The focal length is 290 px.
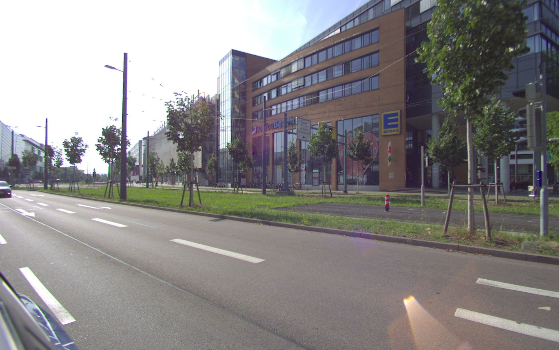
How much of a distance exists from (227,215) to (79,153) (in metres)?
27.3

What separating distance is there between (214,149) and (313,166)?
3352 centimetres

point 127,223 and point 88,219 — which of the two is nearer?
point 127,223

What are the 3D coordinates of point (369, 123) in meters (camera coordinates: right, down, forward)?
(13.19, -6.90, 40.54)

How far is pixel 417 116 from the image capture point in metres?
39.2

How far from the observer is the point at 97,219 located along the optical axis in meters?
10.9

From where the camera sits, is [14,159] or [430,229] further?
[14,159]

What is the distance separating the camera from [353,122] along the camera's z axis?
4655cm

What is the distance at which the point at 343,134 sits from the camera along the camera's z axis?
35.7 m

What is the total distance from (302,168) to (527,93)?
138 feet

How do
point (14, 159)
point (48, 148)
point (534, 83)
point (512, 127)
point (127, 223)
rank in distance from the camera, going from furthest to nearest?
1. point (14, 159)
2. point (48, 148)
3. point (512, 127)
4. point (127, 223)
5. point (534, 83)

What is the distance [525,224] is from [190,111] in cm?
1442

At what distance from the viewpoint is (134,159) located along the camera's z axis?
54.9 metres

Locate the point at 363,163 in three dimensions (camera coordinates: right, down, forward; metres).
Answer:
(10.39, -1.16, 34.34)

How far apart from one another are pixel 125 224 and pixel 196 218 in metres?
2.38

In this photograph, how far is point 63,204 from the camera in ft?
59.3

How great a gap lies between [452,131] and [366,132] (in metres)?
14.6

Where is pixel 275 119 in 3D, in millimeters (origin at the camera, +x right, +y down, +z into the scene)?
(126, -10014, 54822)

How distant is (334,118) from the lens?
44383 mm

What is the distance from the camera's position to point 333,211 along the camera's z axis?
14.3m

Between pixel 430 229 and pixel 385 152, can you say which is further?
pixel 385 152

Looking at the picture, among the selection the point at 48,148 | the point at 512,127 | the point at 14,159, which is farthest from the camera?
the point at 14,159

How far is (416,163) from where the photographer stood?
4118 cm
